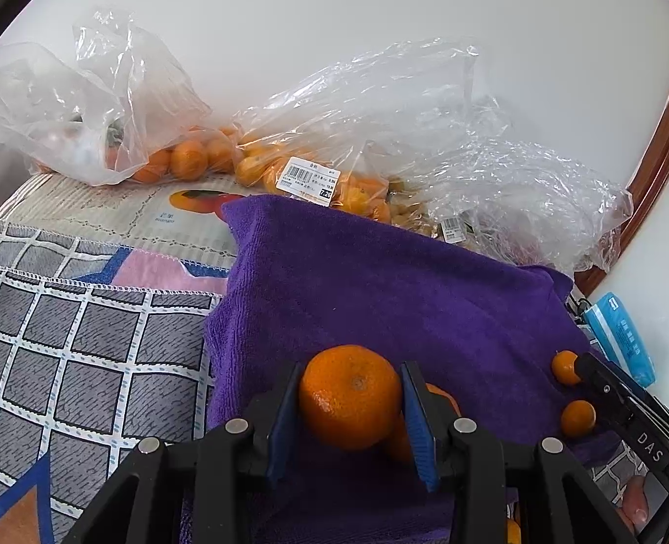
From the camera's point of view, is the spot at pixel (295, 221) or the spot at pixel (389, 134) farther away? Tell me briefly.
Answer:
Farther: the spot at pixel (389, 134)
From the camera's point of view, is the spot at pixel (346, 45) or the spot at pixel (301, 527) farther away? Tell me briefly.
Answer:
Farther: the spot at pixel (346, 45)
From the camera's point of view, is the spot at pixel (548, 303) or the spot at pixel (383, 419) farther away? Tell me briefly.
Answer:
Farther: the spot at pixel (548, 303)
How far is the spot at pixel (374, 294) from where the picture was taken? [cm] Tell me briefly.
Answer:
Roughly 22.0 centimeters from the viewpoint.
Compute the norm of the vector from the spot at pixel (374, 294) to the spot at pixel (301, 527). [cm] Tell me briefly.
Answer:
I get 16.8 centimeters.
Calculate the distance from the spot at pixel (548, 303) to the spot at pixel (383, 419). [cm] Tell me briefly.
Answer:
Straight line: 29.4 centimeters.
